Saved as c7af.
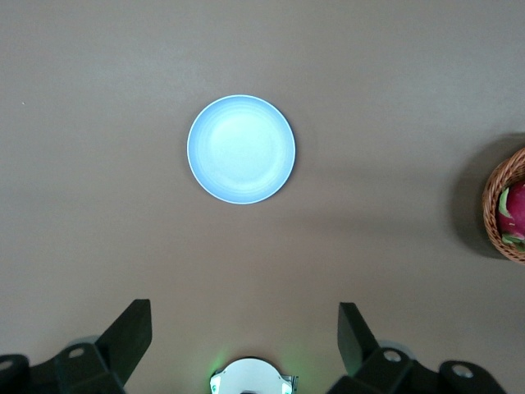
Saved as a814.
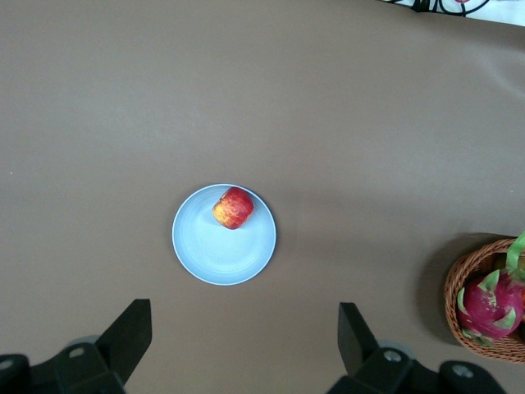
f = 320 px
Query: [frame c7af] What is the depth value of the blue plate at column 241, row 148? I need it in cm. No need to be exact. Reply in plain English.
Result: The blue plate at column 241, row 148 sits about 60 cm away.
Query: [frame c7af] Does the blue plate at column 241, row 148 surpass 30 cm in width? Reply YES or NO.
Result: NO
